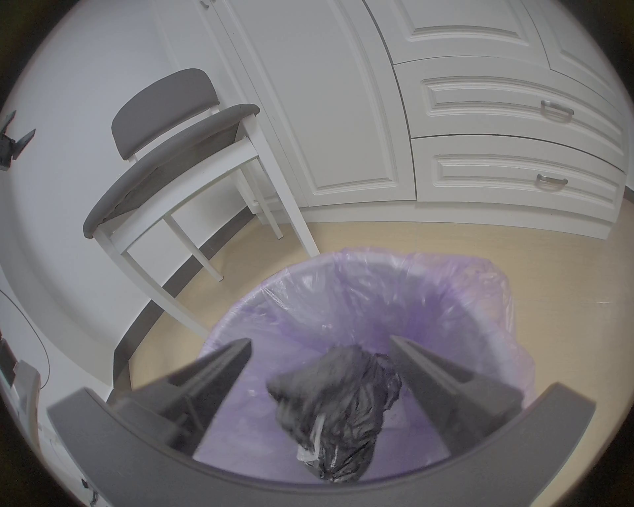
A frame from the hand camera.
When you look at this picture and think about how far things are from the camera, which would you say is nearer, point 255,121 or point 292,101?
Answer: Point 255,121.
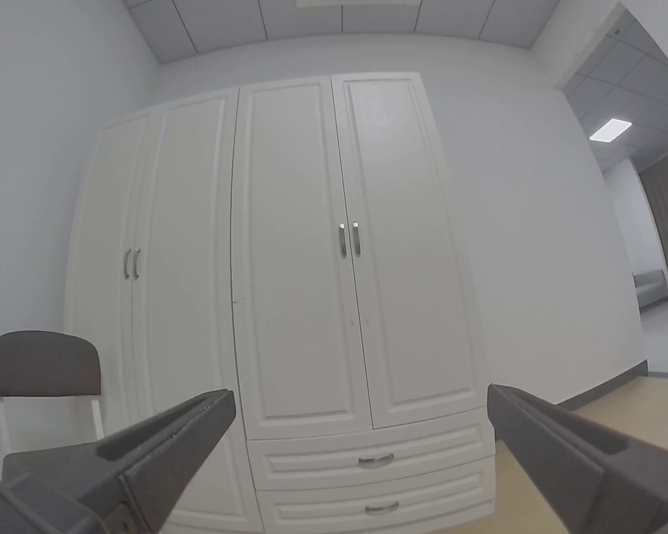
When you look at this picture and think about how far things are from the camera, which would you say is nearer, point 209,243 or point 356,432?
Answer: Point 356,432.
